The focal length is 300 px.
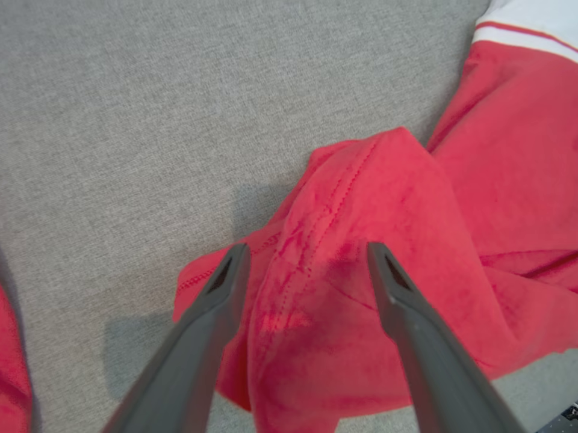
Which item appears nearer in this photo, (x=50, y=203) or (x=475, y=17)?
(x=50, y=203)

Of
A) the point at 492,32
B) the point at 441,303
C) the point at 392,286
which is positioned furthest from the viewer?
the point at 492,32

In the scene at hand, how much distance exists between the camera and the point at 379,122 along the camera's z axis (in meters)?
0.175

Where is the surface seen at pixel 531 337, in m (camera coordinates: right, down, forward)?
(0.128, 0.064, 0.140)

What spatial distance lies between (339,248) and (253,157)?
0.266 ft

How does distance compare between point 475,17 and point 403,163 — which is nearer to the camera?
point 403,163

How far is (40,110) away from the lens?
16.3 cm

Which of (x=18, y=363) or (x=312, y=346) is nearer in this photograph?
(x=312, y=346)

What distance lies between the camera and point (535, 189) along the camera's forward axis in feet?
0.531

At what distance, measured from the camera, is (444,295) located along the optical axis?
0.366 feet

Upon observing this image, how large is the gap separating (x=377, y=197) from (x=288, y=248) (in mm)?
41

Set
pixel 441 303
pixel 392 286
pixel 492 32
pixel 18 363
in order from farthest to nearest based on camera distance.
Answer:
pixel 492 32
pixel 18 363
pixel 441 303
pixel 392 286

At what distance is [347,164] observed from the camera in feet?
0.395

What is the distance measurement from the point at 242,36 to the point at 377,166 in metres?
0.118

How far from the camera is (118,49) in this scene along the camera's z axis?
17.0 centimetres

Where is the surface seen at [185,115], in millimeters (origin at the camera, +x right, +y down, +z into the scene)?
(-55, -55, 167)

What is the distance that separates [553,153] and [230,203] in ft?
0.648

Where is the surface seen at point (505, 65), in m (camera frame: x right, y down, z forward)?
(0.130, -0.092, 0.167)

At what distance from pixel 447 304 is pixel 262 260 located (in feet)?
0.260

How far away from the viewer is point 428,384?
0.057 metres

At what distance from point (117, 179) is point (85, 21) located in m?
0.092

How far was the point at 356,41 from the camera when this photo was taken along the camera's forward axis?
180 millimetres

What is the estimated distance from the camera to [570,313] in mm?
155
